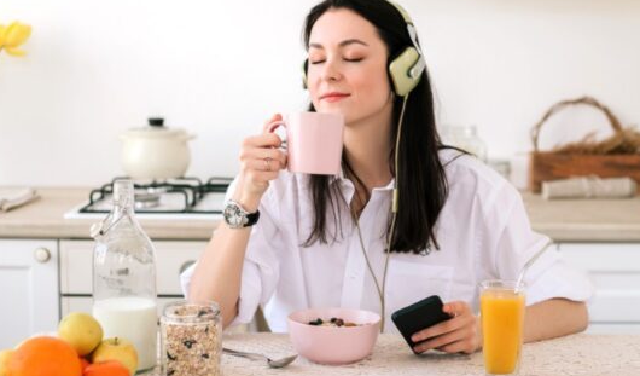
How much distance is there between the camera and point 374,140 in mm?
1965

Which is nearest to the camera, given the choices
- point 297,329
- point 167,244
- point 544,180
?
point 297,329

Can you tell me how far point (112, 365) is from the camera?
4.23 ft

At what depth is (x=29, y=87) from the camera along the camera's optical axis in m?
3.20

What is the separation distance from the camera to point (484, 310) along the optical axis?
4.62ft

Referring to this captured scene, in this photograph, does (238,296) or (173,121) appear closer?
(238,296)

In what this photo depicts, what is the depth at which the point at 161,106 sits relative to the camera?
3204 mm

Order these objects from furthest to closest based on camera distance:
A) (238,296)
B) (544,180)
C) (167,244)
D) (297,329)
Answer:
1. (544,180)
2. (167,244)
3. (238,296)
4. (297,329)

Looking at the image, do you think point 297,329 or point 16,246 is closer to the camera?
point 297,329

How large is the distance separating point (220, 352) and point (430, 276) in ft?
1.98

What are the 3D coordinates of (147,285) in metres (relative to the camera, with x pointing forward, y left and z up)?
(1.49, 0.25, -0.14)

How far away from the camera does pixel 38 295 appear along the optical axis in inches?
104

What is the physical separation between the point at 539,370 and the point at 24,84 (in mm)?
2201

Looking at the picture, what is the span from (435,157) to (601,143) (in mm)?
1317

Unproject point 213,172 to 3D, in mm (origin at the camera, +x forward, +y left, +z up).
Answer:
(3214, 329, 48)

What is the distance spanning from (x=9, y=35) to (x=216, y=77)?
62cm

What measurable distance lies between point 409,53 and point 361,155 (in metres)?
0.23

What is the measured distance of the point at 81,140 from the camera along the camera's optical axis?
322 cm

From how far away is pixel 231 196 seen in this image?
1.75 m

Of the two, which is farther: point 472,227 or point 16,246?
point 16,246

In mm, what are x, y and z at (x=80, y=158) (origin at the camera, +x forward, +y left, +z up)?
(3224, 738, 89)

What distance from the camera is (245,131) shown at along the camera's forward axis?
10.5 ft

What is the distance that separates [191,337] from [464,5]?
6.68ft
